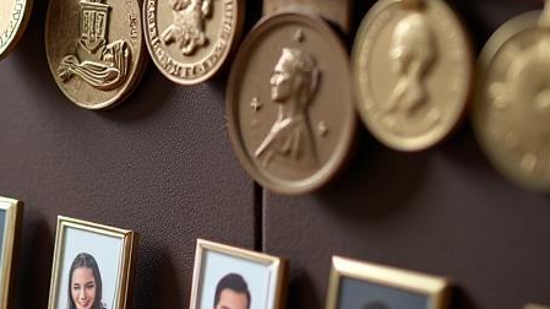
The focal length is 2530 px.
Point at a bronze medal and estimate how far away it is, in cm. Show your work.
Pixel: (292, 103)
Opposite edges: (290, 11), (293, 194)
Size in pixels = √((293 - 290)² + (194 - 11)²) = 183 px
Real size ≈ 5.3 cm
Distance = focal length · real size / size in pixels = 2530 · 5.3 / 183 = 73.3 cm
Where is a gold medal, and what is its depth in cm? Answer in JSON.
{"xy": [526, 86], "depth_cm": 67.7}
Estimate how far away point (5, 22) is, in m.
0.806
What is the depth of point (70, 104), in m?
0.803
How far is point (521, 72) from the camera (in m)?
0.679
